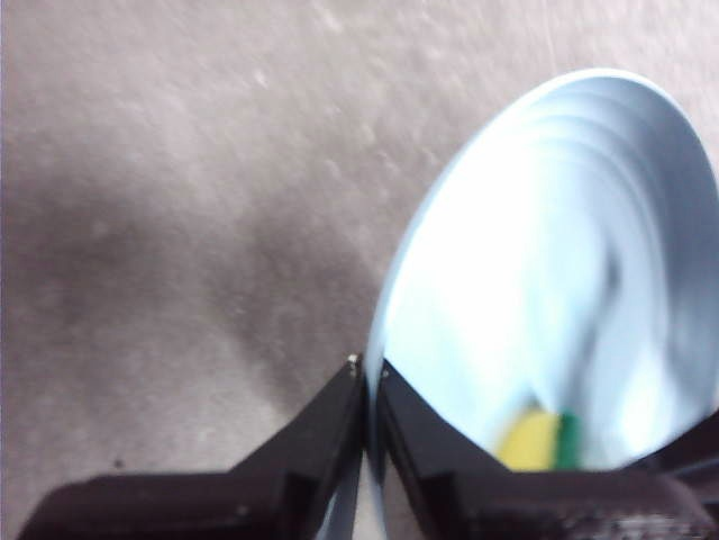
- range delta the point at [347, 54] minus the point at [319, 216]: 52 millimeters
- distance camera to the point at [258, 315]: 254 millimeters
- depth at the plate near [528, 281]: 174 millimeters
